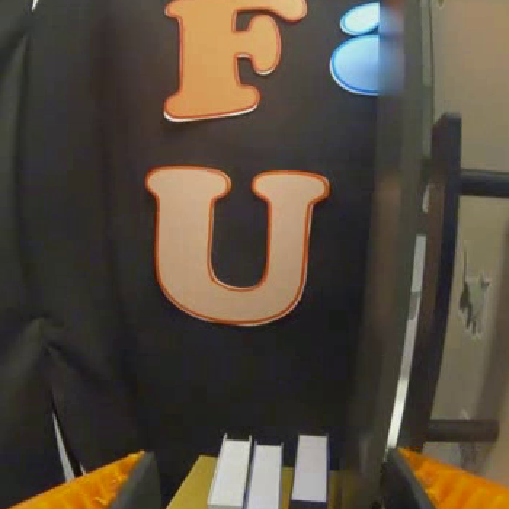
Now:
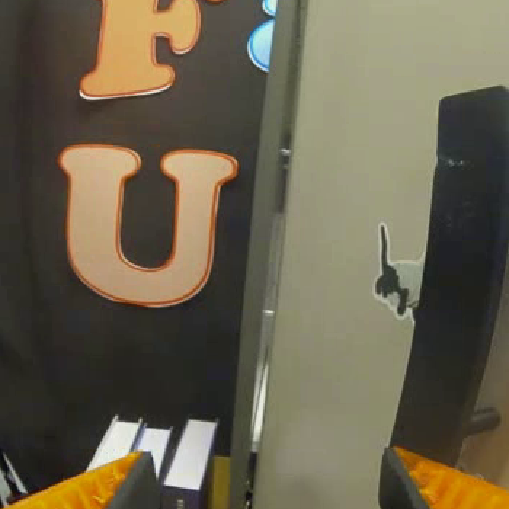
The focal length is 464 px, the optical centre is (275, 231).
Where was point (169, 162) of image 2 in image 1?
[260, 182]
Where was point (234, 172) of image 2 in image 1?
[326, 192]
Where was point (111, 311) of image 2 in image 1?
[202, 331]
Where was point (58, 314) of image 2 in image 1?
[145, 335]
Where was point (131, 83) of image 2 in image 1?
[217, 104]
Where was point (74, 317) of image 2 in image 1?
[163, 338]
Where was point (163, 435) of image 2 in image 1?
[275, 451]
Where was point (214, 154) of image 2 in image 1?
[306, 175]
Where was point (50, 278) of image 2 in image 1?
[136, 299]
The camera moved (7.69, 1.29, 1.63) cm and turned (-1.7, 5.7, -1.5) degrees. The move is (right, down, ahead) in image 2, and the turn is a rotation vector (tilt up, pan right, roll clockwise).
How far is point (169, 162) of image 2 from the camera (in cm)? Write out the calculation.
In image 1: (260, 182)
Lens distortion: too large to triangulate
Depth ~ 76.2 cm
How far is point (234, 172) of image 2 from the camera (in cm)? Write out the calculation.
In image 1: (326, 192)
Lens distortion: too large to triangulate
Depth ~ 76.5 cm
